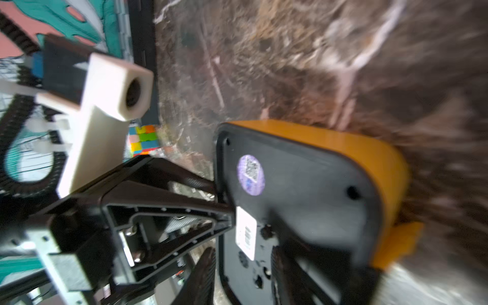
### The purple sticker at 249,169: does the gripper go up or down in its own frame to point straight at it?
Up.

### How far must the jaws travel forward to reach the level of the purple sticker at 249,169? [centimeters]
Roughly 2.4 centimeters.

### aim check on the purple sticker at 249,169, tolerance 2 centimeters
No.

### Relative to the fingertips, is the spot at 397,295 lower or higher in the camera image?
Lower.

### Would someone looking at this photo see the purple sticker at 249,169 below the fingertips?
No.

